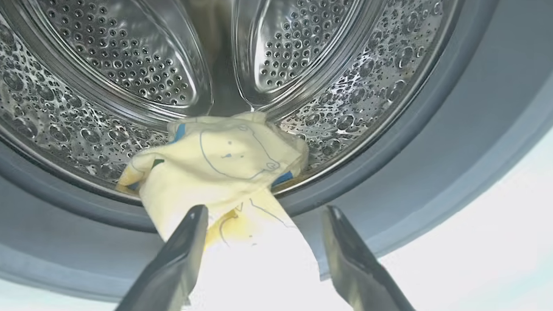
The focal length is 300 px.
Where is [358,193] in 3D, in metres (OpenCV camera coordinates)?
(0.063, 0.030, 0.231)

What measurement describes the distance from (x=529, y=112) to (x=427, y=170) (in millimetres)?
65

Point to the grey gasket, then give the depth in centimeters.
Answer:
(422, 159), 19.7 centimeters

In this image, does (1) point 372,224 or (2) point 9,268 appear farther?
(1) point 372,224

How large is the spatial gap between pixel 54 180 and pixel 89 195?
2.6cm

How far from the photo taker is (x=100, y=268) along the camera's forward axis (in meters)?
0.180

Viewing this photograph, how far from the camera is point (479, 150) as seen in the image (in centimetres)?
16.0

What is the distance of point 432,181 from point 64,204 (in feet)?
0.780

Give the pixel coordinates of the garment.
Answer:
[215,166]

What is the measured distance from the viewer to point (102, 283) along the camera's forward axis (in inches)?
6.95

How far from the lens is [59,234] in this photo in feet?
0.574

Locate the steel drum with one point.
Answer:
[118,50]

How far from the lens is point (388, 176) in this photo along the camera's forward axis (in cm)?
21.8

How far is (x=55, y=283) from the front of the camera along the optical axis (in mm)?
158

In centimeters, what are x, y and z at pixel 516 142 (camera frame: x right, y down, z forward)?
(11.6, -0.6, 14.5)

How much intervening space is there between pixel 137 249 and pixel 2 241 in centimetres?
8.1

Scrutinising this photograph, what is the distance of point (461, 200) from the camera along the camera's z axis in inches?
6.87

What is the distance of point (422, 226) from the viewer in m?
0.190
